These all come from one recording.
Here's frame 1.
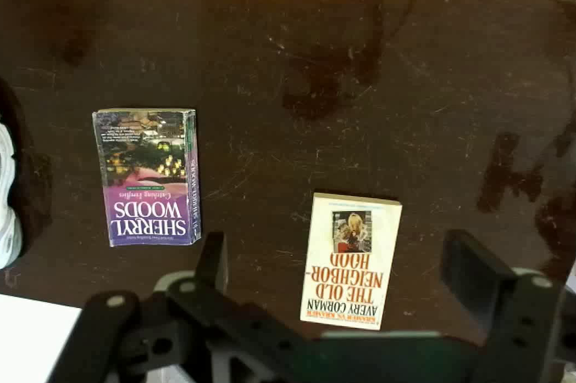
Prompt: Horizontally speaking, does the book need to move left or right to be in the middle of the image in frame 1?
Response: Right

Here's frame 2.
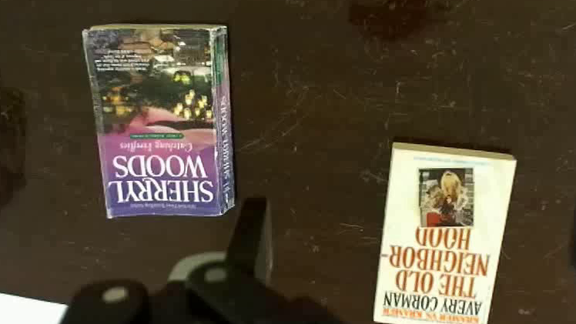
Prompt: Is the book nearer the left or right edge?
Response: Left

